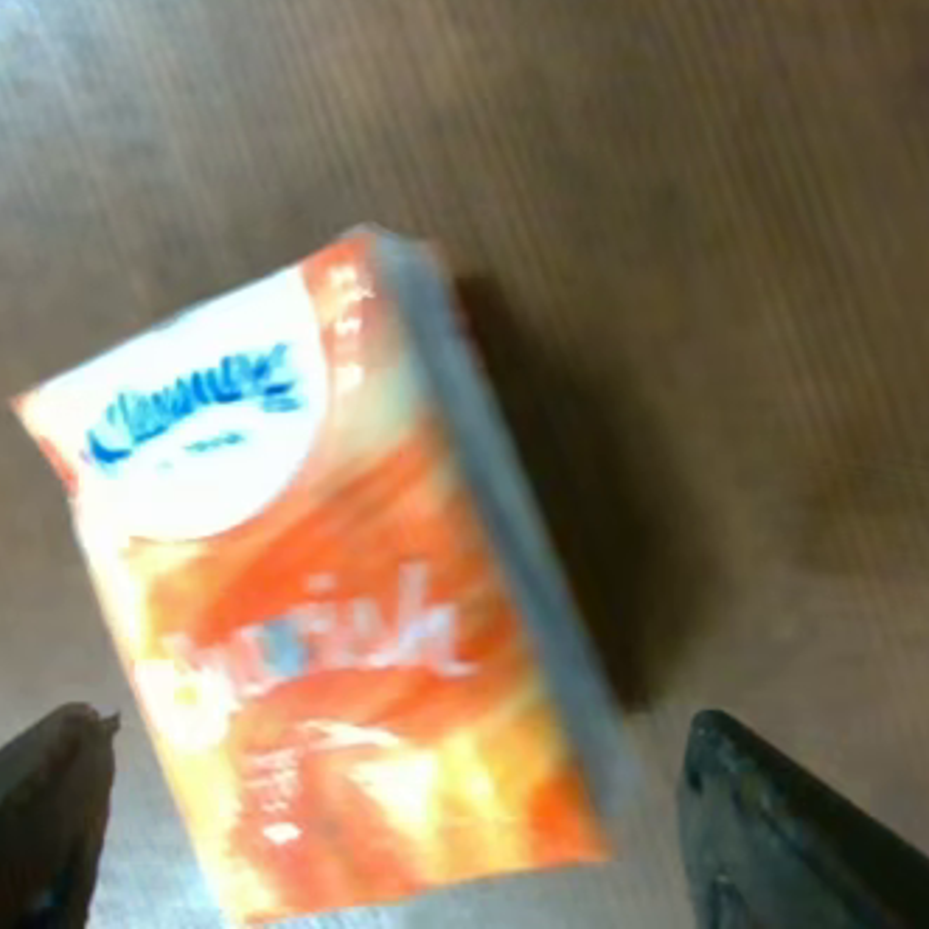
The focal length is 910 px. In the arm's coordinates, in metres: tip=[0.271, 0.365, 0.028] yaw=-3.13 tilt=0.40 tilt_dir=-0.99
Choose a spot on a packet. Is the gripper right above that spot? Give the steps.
Packet: pixel (346, 624)
Where the gripper would land: (400, 733)
Offset right in the picture ≈ -0.006 m
Offset up in the picture ≈ 0.012 m
Picture right, in the arm's axes = (cos(yaw), sin(yaw)) = (cos(-3.13), sin(-3.13)) = (-1.000, -0.012)
Picture up, in the arm's axes = (-sin(yaw), cos(yaw)) = (0.012, -1.000)
Move = offset right · picture right + offset up · picture up = -0.006 · (-1.000, -0.012) + 0.012 · (0.012, -1.000) = (0.006, -0.012) m
Goal = tip + move = (0.271, 0.365) + (0.006, -0.012) = (0.277, 0.353) m
Length of the move = √(0.006² + (-0.012)²) = 0.013 m
Lined up (within 0.02 m)? 0.013 < 0.02, so yes
